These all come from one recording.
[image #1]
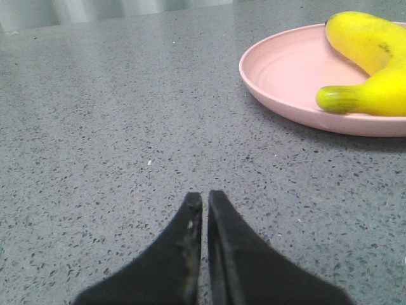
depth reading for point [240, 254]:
7 centimetres
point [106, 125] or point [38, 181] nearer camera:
point [38, 181]
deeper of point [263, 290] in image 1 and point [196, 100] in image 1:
point [196, 100] in image 1
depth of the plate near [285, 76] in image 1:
30 centimetres
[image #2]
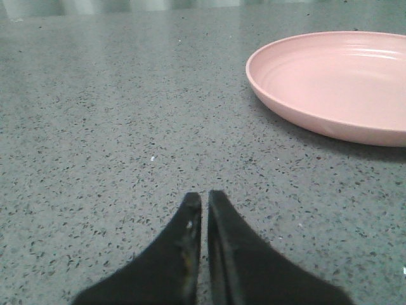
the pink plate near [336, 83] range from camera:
30 centimetres
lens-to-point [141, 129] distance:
26 centimetres
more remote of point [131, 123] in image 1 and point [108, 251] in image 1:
point [131, 123] in image 1
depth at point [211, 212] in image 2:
10 centimetres
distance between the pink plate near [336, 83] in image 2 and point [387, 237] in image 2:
18 centimetres
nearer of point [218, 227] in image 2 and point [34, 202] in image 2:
point [218, 227] in image 2
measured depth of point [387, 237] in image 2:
16 centimetres
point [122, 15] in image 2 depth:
61 centimetres
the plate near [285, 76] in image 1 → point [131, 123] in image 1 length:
15 centimetres
